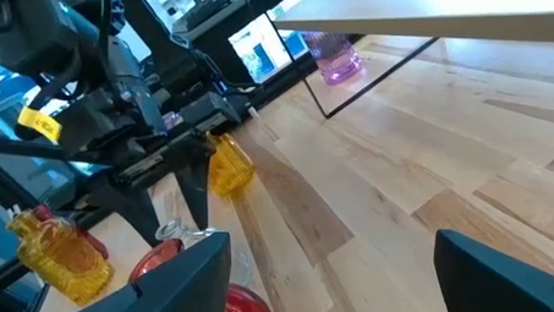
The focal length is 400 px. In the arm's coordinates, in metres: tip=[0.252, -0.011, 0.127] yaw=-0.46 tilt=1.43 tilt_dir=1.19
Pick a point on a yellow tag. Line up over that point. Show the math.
Yellow tag: pixel (40, 124)
Where the gripper would land: below the image
Offset right in the image ≈ -0.196 m
Offset up in the image ≈ 0.192 m
Image right, in the arm's axes = (cos(yaw), sin(yaw)) = (cos(-0.46), sin(-0.46)) = (0.896, -0.444)
Image up, in the arm's axes = (-sin(yaw), cos(yaw)) = (0.444, 0.896)
Move = offset right × image right + offset up × image up = -0.196 × (0.896, -0.444) + 0.192 × (0.444, 0.896) = (-0.090, 0.259) m
Target = tip + move = (0.252, -0.011) + (-0.090, 0.259) = (0.162, 0.248) m
Length of the move = √((-0.090)² + 0.259²) = 0.274 m
Already lined up (within 0.02 m)? 0.274 ≥ 0.02, so no
